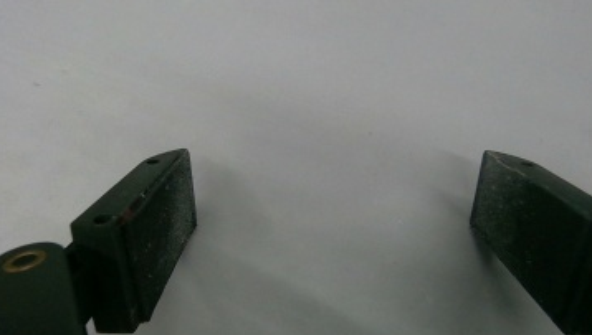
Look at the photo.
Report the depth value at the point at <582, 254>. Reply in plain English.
The estimated depth of the point at <582, 254> from the camera is 6.0cm.
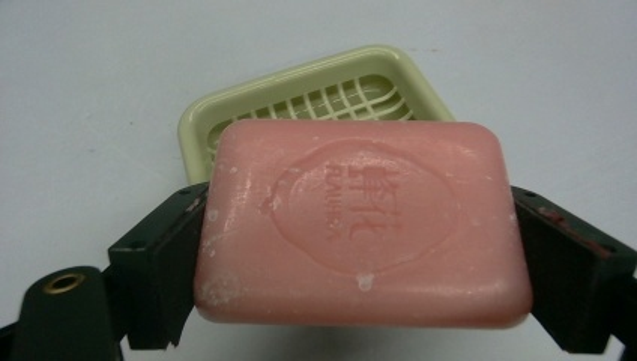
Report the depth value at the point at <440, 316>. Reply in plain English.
The estimated depth of the point at <440, 316> from the camera is 6.4cm.
